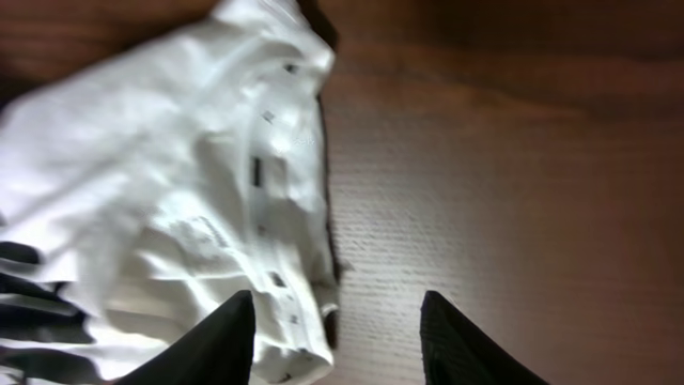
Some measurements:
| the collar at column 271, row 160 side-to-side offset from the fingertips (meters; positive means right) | -0.033 |
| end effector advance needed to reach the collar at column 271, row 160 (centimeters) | 8.9 |
